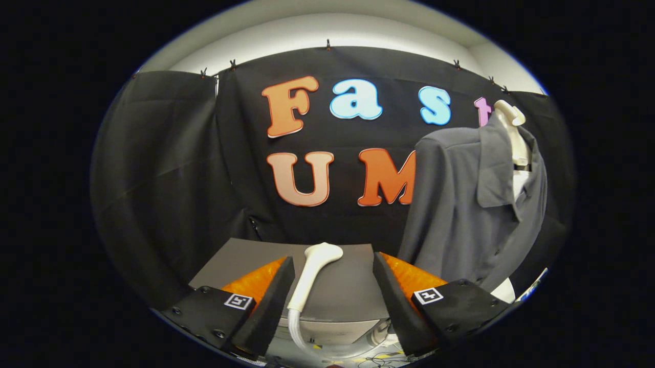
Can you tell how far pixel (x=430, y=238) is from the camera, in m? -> Approximately 0.198 m.
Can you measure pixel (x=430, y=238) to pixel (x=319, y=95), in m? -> Approximately 0.773 m.
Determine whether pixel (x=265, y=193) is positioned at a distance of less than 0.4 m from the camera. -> No.
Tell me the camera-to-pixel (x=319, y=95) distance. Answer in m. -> Approximately 0.667 m.
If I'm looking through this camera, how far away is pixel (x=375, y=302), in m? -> Approximately 0.273 m.
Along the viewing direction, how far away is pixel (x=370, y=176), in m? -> Approximately 0.789 m.
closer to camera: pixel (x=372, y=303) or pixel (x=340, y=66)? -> Pixel (x=372, y=303).
